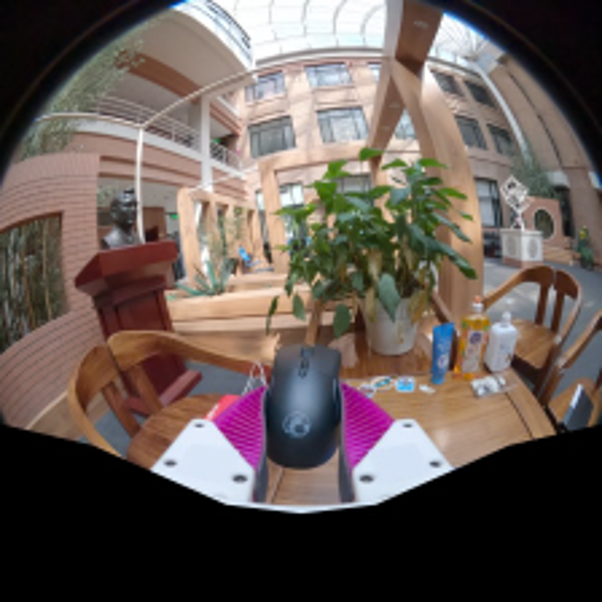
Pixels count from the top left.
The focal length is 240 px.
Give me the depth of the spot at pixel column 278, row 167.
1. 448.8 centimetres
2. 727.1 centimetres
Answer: 1
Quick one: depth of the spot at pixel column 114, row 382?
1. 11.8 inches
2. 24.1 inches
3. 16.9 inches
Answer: 2
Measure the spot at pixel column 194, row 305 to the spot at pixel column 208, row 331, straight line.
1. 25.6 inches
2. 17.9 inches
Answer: 1
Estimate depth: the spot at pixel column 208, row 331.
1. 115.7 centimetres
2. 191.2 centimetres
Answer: 2
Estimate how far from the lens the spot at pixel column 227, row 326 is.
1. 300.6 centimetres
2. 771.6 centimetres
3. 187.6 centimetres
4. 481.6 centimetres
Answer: 3
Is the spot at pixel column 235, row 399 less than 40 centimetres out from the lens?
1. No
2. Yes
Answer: 1
